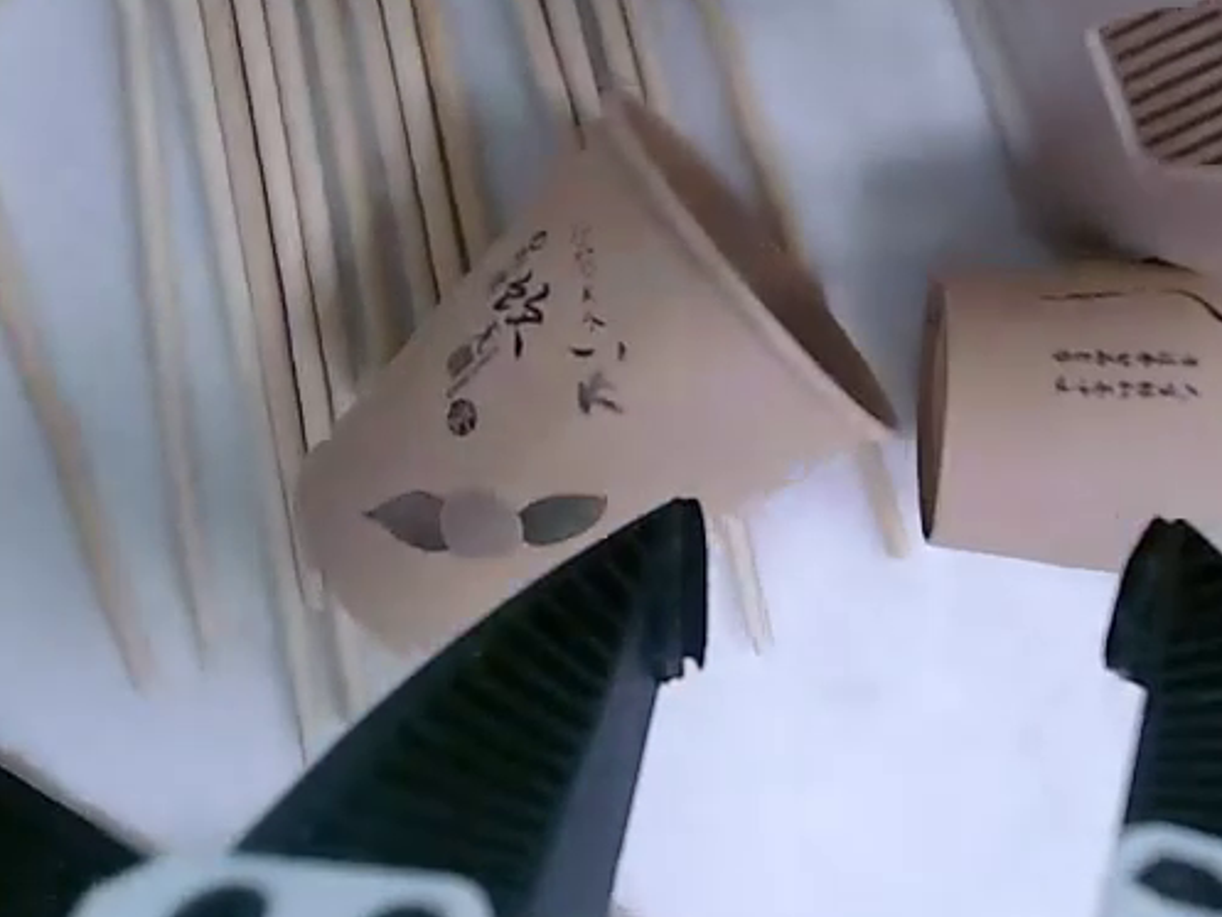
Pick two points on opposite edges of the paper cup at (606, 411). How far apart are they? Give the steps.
True span: about 10.6 cm
Edge pixels: (382, 636), (775, 243)
Span in pixels = sqrt((775 - 382)^2 + (636 - 243)^2) = 556 px
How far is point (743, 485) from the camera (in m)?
0.184
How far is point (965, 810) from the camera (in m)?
0.263
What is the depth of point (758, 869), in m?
0.262
